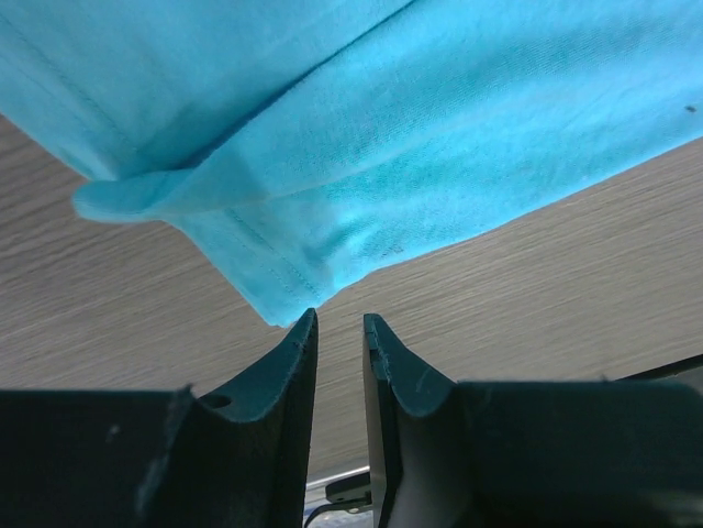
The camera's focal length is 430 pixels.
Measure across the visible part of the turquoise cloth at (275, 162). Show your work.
Physical size ≈ 18.4 cm
Edges: (66, 162), (640, 162)
Apparent size = 640 − 66 = 574 px
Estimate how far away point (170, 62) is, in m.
0.109
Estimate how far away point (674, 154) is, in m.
0.161
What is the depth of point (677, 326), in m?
0.257
